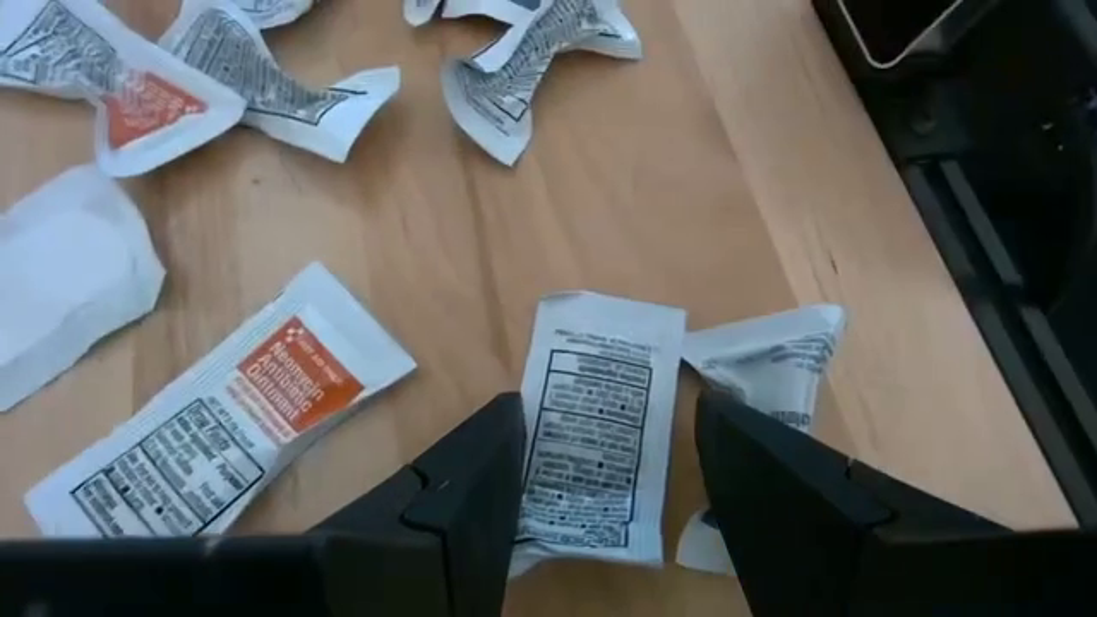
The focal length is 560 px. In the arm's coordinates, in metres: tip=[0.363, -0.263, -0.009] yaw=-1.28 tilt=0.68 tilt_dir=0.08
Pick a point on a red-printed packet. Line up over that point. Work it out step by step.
Red-printed packet: at (74, 53)
Where the gripper would land: (604, 410)
Gap right in the picture ≈ -0.107 m
Gap up in the picture ≈ 0.069 m
Picture right, in the arm's axes = (cos(yaw), sin(yaw)) = (cos(-1.28), sin(-1.28)) = (0.287, -0.958)
Picture up, in the arm's axes = (-sin(yaw), cos(yaw)) = (0.958, 0.287)
Move = gap right * picture right + gap up * picture up = -0.107 * (0.287, -0.958) + 0.069 * (0.958, 0.287) = (0.035, 0.122) m
Target = tip + move = (0.363, -0.263) + (0.035, 0.122) = (0.398, -0.141) m
Length of the move = sqrt(0.035^2 + 0.122^2) = 0.127 m
Already lined up (within 0.02 m)? 0.127 >= 0.02, so no
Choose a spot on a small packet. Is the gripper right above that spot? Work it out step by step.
Small packet: at (489, 83)
Where the gripper would land: (604, 410)
Gap right in the picture ≈ -0.025 m
Gap up in the picture ≈ 0.068 m
Picture right, in the arm's axes = (cos(yaw), sin(yaw)) = (cos(-1.28), sin(-1.28)) = (0.287, -0.958)
Picture up, in the arm's axes = (-sin(yaw), cos(yaw)) = (0.958, 0.287)
Move = gap right * picture right + gap up * picture up = -0.025 * (0.287, -0.958) + 0.068 * (0.958, 0.287) = (0.058, 0.043) m
Target = tip + move = (0.363, -0.263) + (0.058, 0.043) = (0.421, -0.220) m
Length of the move = sqrt(0.058^2 + 0.043^2) = 0.072 m
Lined up (within 0.02 m)? 0.072 >= 0.02, so no
